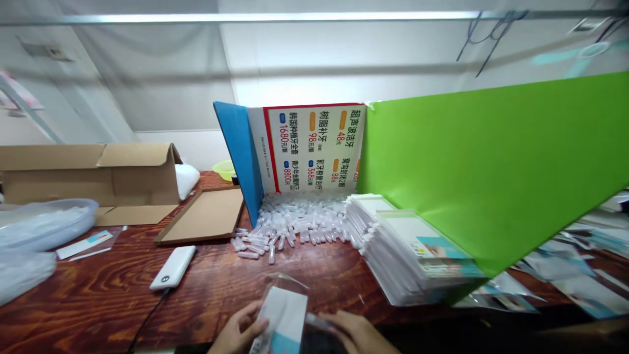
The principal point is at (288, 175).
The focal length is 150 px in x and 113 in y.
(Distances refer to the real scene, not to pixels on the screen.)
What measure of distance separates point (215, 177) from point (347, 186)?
1.002 metres

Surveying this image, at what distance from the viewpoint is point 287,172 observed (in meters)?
0.823

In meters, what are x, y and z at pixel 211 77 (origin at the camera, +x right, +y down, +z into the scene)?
(-0.751, -1.273, 1.515)

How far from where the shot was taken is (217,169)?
116.9cm

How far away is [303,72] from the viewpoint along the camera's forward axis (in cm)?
136.6

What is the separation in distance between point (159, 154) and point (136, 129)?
1.427m

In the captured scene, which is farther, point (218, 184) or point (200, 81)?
point (200, 81)

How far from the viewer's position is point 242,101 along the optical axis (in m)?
1.579

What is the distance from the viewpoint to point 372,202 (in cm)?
54.3

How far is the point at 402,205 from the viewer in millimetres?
498

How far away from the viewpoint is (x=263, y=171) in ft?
2.684

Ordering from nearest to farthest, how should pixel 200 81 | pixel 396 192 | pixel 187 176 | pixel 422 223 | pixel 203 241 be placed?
1. pixel 422 223
2. pixel 396 192
3. pixel 203 241
4. pixel 187 176
5. pixel 200 81

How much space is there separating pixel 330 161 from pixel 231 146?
51.2cm

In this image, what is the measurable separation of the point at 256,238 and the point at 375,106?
30.60 inches

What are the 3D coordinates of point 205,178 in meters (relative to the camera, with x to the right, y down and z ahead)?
(-0.645, 0.029, 1.209)

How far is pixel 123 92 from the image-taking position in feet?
4.927

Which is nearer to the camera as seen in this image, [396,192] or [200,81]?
[396,192]

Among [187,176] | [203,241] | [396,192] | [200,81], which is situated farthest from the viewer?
[200,81]

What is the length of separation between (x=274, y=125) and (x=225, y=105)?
0.909 ft

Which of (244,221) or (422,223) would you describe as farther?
(244,221)

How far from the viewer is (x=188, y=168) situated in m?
1.014

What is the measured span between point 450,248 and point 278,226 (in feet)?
1.652

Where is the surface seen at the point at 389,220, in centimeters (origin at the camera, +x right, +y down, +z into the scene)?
(26.5, 15.5, 40.6)
